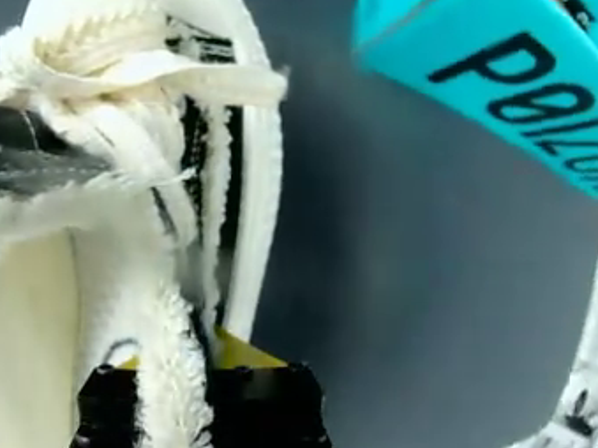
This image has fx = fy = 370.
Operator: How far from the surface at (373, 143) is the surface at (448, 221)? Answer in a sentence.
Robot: Between the surface at (448, 221) and the surface at (373, 143), the distance is 9.4 centimeters.
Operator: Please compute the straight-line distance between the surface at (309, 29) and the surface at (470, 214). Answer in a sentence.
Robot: The surface at (470, 214) lies at a distance from the surface at (309, 29) of about 19.9 centimeters.
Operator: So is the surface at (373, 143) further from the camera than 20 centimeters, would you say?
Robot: Yes
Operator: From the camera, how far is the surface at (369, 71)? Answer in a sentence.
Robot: The surface at (369, 71) sits 26.4 centimeters from the camera.
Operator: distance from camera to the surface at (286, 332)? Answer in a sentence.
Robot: The distance from the camera to the surface at (286, 332) is 25.5 centimeters.
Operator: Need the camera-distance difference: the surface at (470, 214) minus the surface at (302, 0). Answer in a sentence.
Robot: Compared with the surface at (302, 0), the surface at (470, 214) is farther from the lens by 5.7 centimeters.
